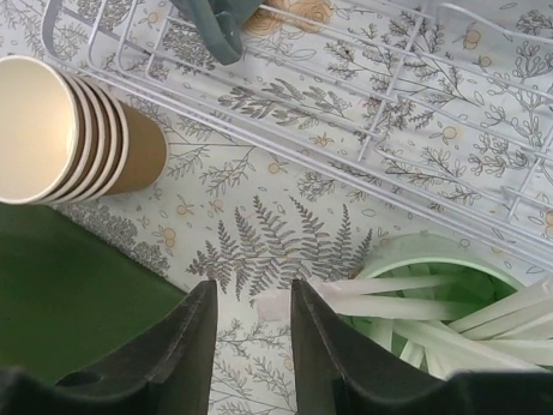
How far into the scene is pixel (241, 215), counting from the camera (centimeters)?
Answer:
I'd estimate 39.2 cm.
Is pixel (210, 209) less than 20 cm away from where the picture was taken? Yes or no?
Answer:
No
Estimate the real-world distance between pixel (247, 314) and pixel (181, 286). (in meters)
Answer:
Close to 0.064 m.
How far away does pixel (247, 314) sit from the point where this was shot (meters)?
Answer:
0.391 m, roughly.
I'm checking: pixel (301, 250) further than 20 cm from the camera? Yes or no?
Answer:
Yes
